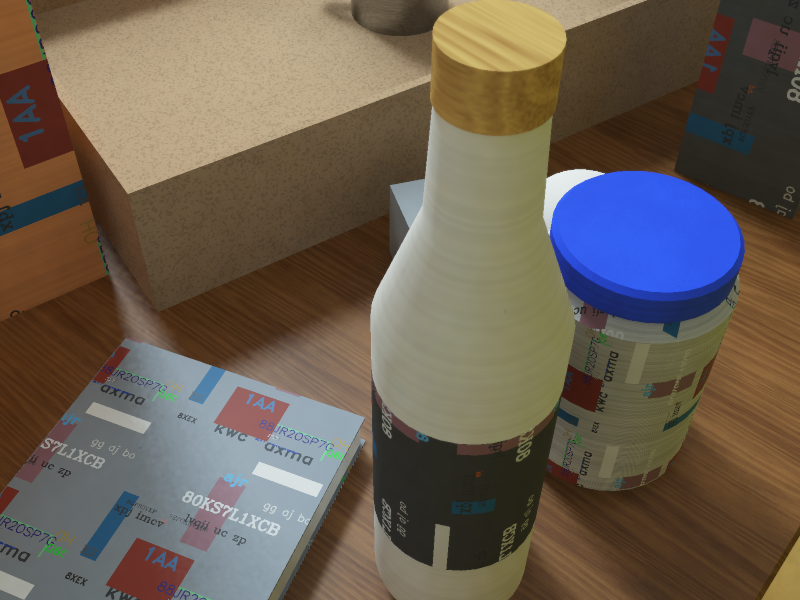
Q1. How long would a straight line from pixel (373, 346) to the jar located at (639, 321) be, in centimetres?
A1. 9.9

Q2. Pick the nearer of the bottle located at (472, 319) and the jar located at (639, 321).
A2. bottle

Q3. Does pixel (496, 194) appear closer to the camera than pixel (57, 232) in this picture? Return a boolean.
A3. True

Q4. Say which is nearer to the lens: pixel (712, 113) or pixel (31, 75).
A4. pixel (31, 75)

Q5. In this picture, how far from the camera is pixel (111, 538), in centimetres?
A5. 36.8

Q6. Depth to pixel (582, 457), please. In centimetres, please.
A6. 38.5

